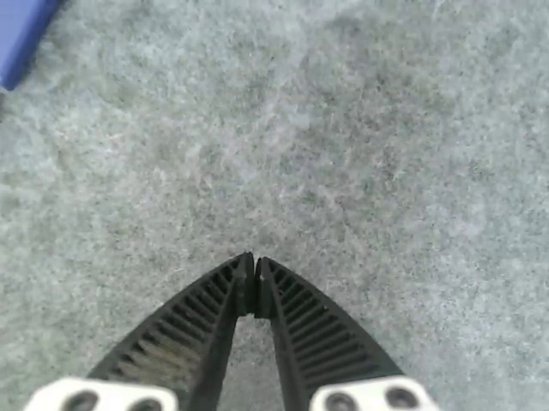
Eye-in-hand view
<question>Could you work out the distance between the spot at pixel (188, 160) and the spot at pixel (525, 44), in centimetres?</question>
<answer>15 cm</answer>
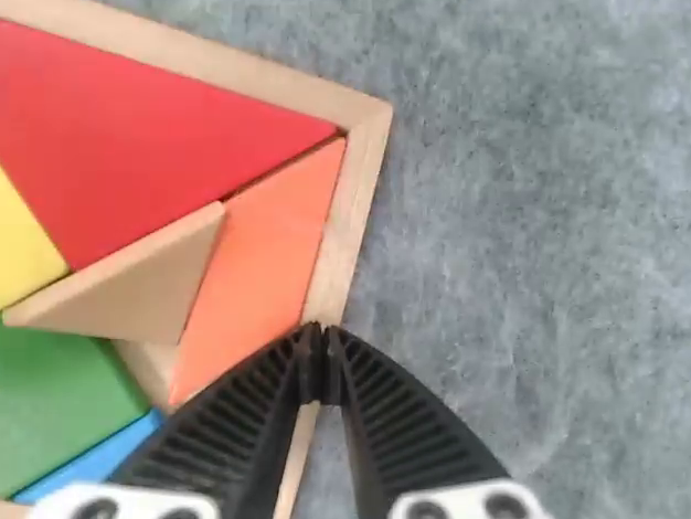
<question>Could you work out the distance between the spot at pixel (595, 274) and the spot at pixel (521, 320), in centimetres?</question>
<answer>3 cm</answer>
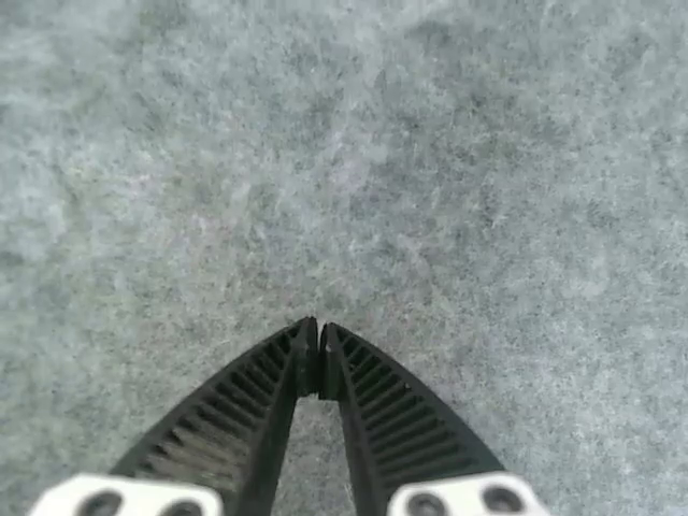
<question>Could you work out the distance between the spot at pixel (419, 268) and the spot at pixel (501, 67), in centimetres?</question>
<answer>7 cm</answer>
